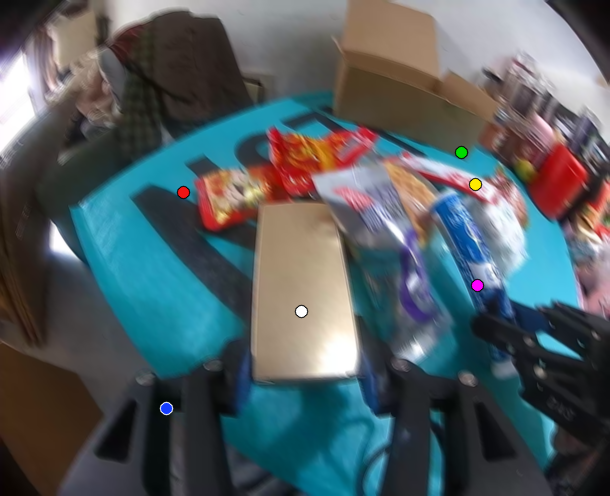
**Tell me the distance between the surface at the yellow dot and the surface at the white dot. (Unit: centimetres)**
21.1 centimetres

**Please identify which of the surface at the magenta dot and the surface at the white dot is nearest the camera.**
The surface at the white dot

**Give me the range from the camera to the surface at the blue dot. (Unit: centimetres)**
6.0 centimetres

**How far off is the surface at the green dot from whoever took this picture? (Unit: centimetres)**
28.3 centimetres

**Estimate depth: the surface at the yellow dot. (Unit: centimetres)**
17.8 centimetres

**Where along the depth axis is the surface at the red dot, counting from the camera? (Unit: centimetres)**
17.0 centimetres

